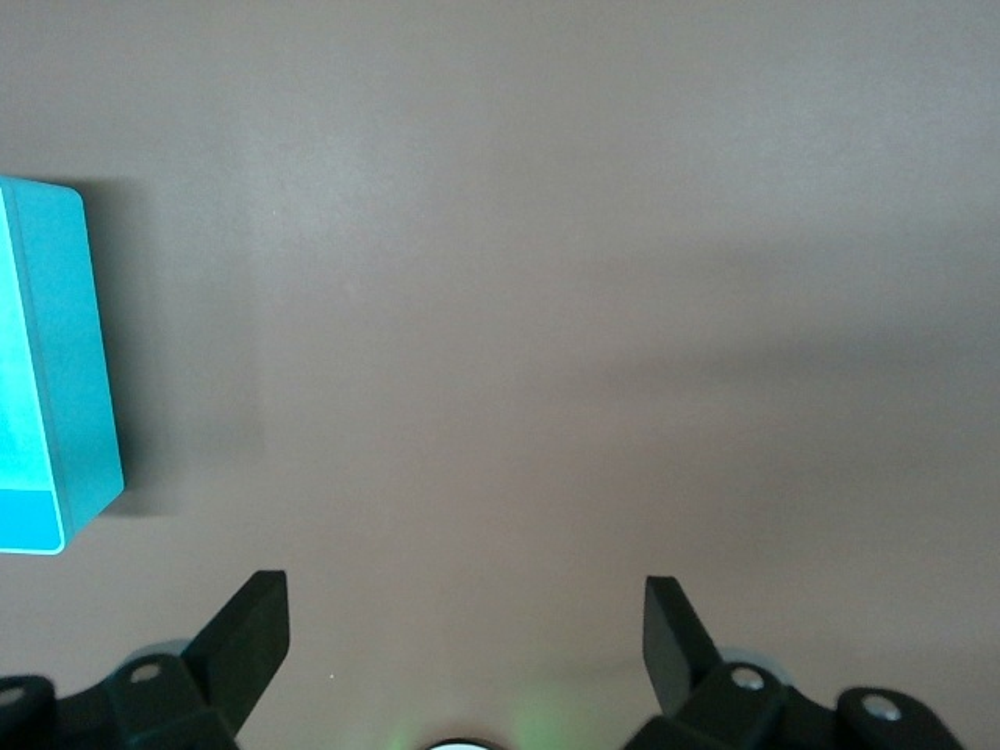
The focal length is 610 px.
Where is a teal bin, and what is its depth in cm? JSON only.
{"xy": [60, 464], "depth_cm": 51.7}
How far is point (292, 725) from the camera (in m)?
0.696
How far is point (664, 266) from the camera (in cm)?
54.9
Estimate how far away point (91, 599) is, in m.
0.655
